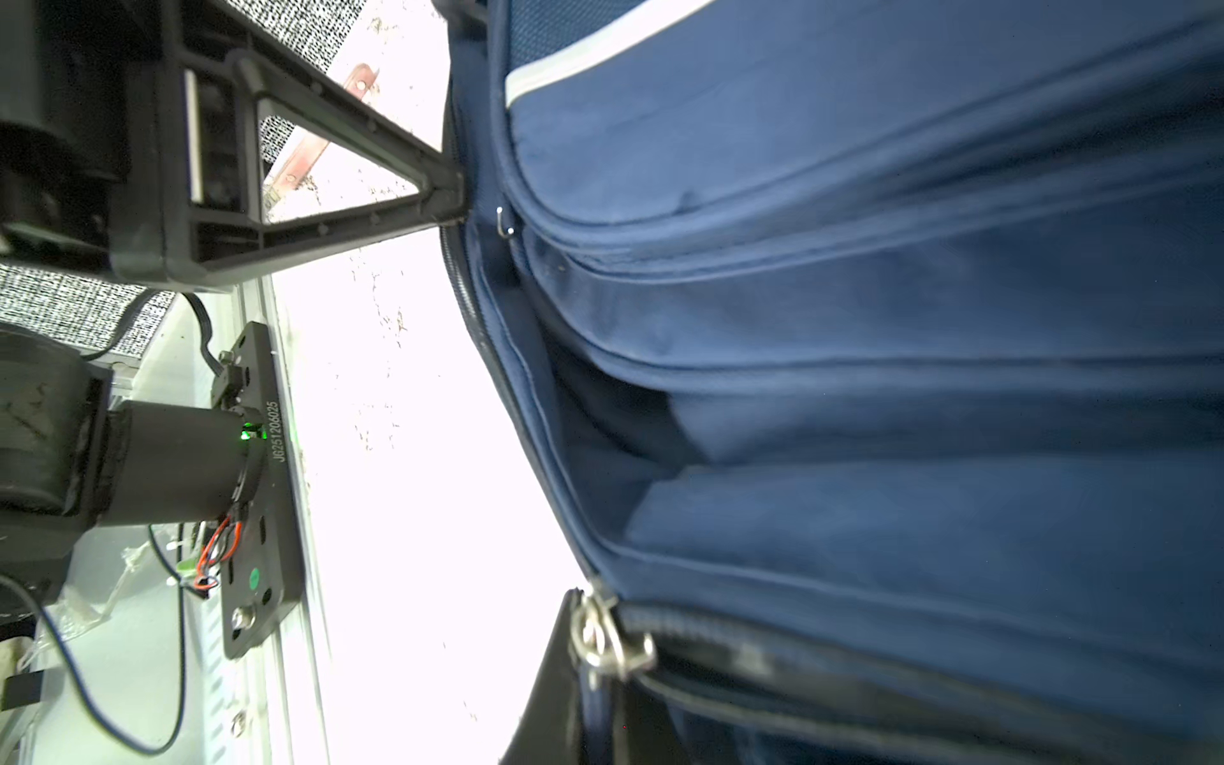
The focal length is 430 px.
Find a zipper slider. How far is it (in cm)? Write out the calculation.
Position in the image: (605, 655)
Edges: (589, 593), (628, 678)
Span in pixels = √((628 - 589)² + (678 - 593)²) = 94 px
Actual span ≈ 1.7 cm
Depth = focal length × actual span / span in pixels = 430 × 1.7 / 94 = 7.8 cm
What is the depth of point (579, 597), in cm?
8.7
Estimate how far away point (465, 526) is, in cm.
17.4
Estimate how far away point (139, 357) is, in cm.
47.3
